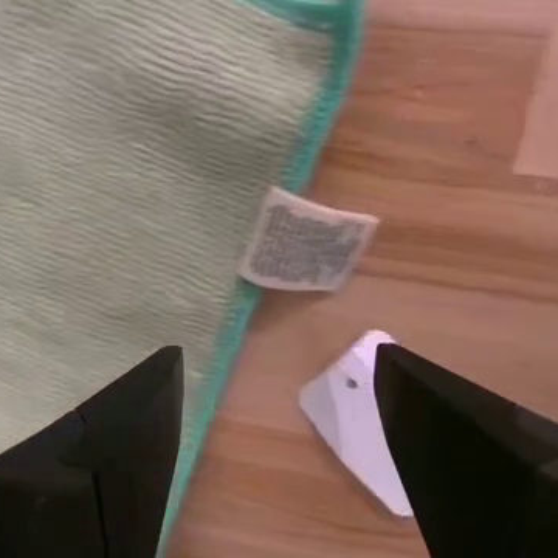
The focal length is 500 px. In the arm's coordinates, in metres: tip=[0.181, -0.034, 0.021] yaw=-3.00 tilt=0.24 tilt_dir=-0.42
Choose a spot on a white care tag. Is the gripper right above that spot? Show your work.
White care tag: at (312, 237)
Where the gripper would land: (299, 316)
Error right in the image ~ 0.003 m
Error up in the image ~ 0.023 m
Image right, in the arm's axes = (cos(yaw), sin(yaw)) = (cos(-3.00), sin(-3.00)) = (-0.990, -0.141)
Image up, in the arm's axes = (-sin(yaw), cos(yaw)) = (0.141, -0.990)
Move = error right * image right + error up * image up = 0.003 * (-0.990, -0.141) + 0.023 * (0.141, -0.990) = (0.000, -0.023) m
New position = tip + move = (0.181, -0.034) + (0.000, -0.023) = (0.181, -0.057) m
Distance to move = sqrt(0.000**2 + (-0.023)**2) = 0.023 m
Lined up (within 0.02 m)? 0.023 >= 0.02, so no
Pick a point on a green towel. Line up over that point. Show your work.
Green towel: at (13, 155)
Where the gripper would land: (299, 316)
Error right in the image ~ -0.084 m
Error up in the image ~ 0.044 m
Image right, in the arm's axes = (cos(yaw), sin(yaw)) = (cos(-3.00), sin(-3.00)) = (-0.990, -0.141)
Image up, in the arm's axes = (-sin(yaw), cos(yaw)) = (0.141, -0.990)
Move = error right * image right + error up * image up = -0.084 * (-0.990, -0.141) + 0.044 * (0.141, -0.990) = (0.089, -0.032) m
New position = tip + move = (0.181, -0.034) + (0.089, -0.032) = (0.270, -0.066) m
Distance to move = sqrt(0.089**2 + (-0.032)**2) = 0.095 m
Already lined up (within 0.02 m)? 0.095 >= 0.02, so no
